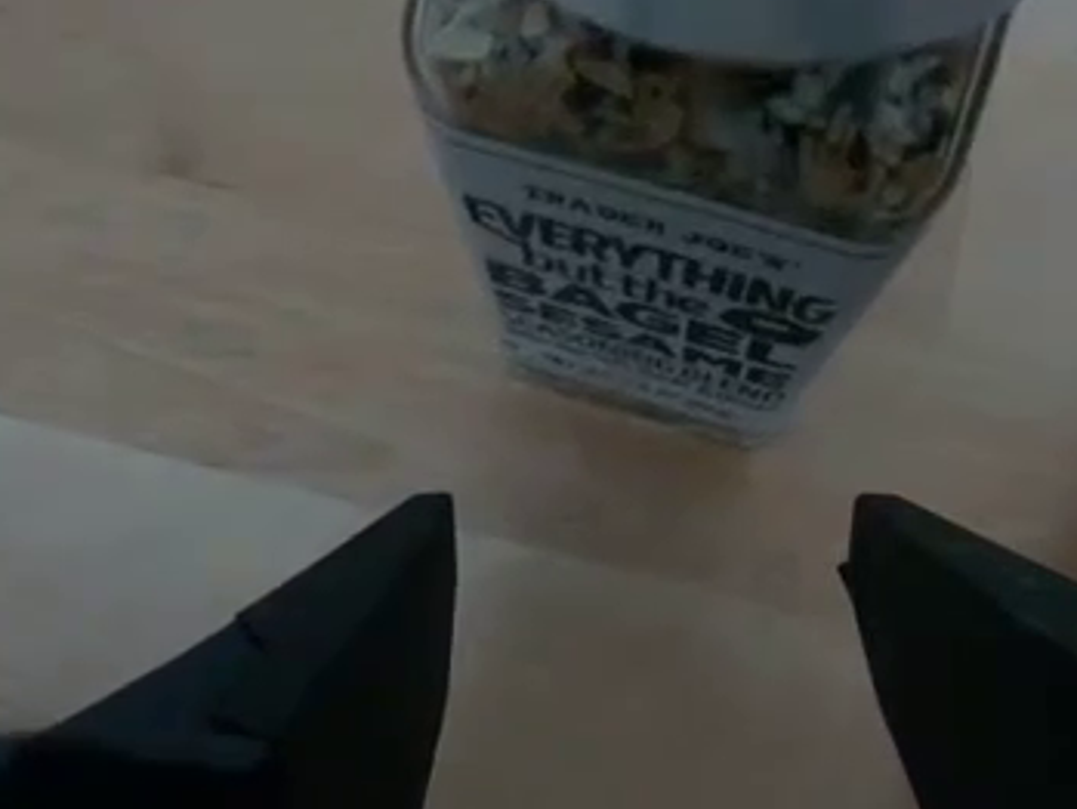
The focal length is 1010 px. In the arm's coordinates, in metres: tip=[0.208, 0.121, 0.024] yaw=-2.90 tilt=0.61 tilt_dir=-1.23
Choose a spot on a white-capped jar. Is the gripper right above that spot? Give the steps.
White-capped jar: at (708, 91)
Spot straight below the gripper: (652, 544)
Error right in the image ≈ 0.003 m
Error up in the image ≈ 0.025 m
Image right, in the arm's axes = (cos(yaw), sin(yaw)) = (cos(-2.90), sin(-2.90)) = (-0.971, -0.239)
Image up, in the arm's axes = (-sin(yaw), cos(yaw)) = (0.239, -0.971)
Move = error right × image right + error up × image up = 0.003 × (-0.971, -0.239) + 0.025 × (0.239, -0.971) = (0.003, -0.025) m
Goal = tip + move = (0.208, 0.121) + (0.003, -0.025) = (0.211, 0.096) m
Distance to move = √(0.003² + (-0.025)²) = 0.025 m
Lined up (within 0.02 m)? 0.025 ≥ 0.02, so no
